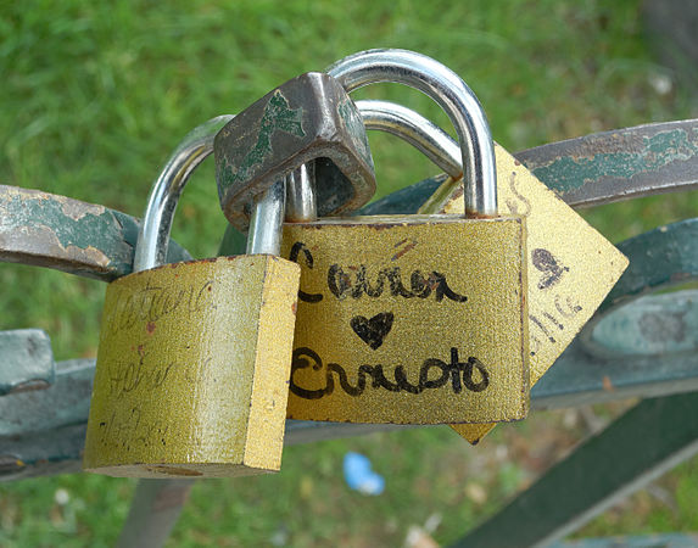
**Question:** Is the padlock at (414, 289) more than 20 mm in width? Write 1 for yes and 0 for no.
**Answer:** 1

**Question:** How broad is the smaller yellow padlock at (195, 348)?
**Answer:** approximately 33 mm

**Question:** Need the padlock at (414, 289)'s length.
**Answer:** approximately 66 mm

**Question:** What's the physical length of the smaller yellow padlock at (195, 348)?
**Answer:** approximately 64 mm

